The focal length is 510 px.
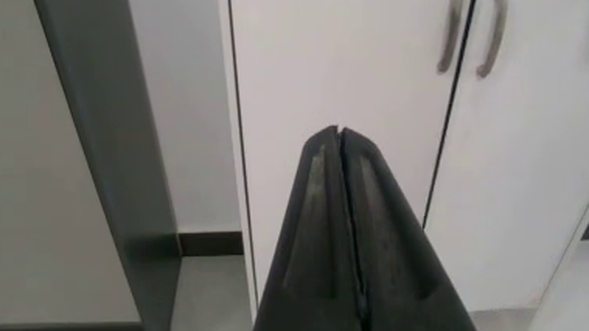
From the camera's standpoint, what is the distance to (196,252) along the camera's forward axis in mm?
1148

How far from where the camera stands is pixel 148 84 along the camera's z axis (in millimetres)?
890

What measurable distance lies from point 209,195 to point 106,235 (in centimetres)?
35.1

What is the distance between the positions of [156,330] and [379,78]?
625 millimetres

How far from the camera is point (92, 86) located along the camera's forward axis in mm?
635

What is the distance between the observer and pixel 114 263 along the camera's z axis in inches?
30.16

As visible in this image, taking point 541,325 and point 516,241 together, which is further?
point 541,325

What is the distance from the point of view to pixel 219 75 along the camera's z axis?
882 mm

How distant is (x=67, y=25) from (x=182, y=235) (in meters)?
0.634

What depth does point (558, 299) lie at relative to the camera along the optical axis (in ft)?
3.461

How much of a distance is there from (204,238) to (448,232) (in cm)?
56.9

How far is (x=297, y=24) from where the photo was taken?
531mm

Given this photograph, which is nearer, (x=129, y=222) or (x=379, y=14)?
(x=379, y=14)

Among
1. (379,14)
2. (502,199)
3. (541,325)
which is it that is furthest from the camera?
(541,325)

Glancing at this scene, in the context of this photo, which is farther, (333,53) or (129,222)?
(129,222)

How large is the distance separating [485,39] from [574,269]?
760mm

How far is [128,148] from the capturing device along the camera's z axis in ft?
2.570

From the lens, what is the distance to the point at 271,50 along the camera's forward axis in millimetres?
549

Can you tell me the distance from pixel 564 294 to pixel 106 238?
903 millimetres

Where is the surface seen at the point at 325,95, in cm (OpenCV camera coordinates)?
(3.4, -7.9, 58.8)

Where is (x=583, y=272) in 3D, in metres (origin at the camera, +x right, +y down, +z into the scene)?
(0.614, 0.229, 1.098)

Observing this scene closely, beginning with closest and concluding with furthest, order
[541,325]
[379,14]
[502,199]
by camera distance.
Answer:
[379,14], [502,199], [541,325]

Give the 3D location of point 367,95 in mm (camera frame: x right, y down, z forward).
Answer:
(82, -79, 590)
